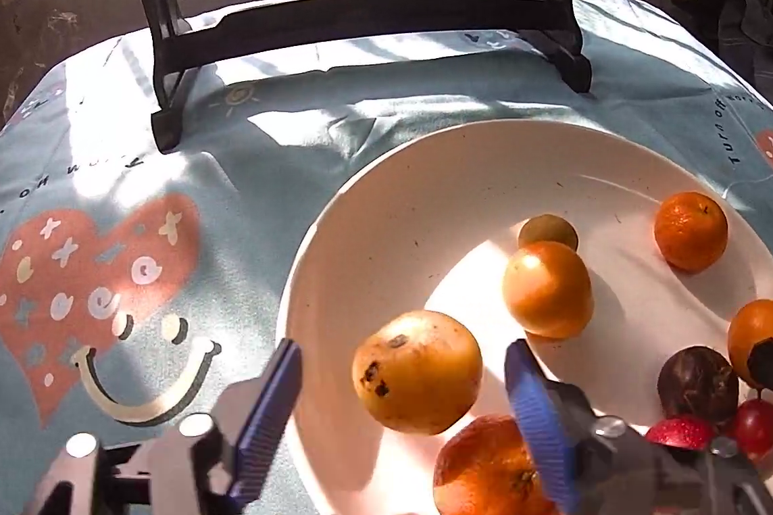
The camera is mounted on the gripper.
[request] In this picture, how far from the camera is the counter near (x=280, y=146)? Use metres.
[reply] around 0.246 metres
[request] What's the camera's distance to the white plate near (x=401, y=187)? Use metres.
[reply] around 0.204 metres
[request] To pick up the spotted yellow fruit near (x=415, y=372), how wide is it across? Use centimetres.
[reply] around 3.8 centimetres
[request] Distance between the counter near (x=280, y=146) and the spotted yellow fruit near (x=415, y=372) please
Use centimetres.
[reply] around 18.4 centimetres
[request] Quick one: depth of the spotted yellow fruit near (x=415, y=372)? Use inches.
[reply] around 4.2 inches
